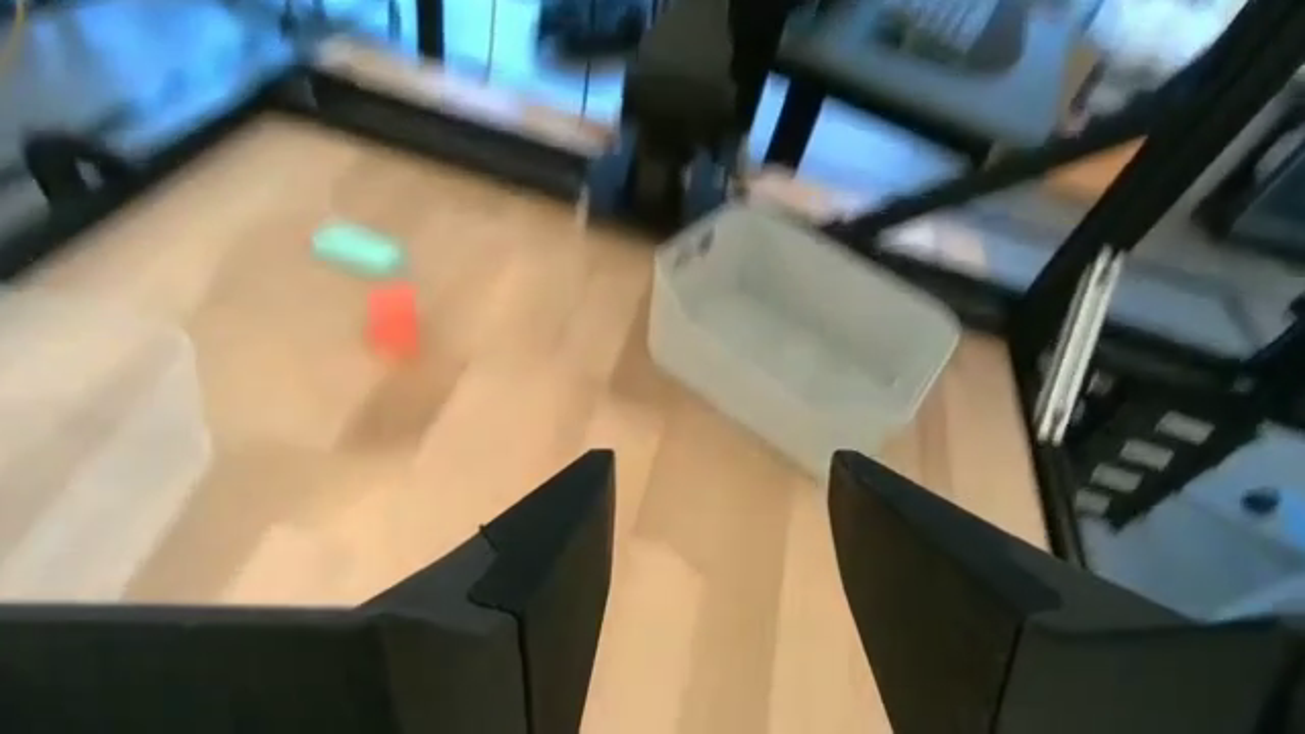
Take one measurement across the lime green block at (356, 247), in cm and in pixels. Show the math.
Physical size: about 6.9 cm
Edge pixels: (317, 232), (400, 266)
Apparent size = sqrt((400 - 317)^2 + (266 - 232)^2) = 90 px
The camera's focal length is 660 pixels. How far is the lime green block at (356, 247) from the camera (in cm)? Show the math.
Distance = focal length * physical size / apparent size = 660 * 6.9 / 90 = 50.6 cm
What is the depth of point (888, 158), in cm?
219.1
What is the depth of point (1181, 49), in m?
2.47
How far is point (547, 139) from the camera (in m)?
0.65
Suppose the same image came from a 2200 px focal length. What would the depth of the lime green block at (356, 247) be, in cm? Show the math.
Distance = focal length * physical size / apparent size = 2200 * 6.9 / 90 = 168.7 cm
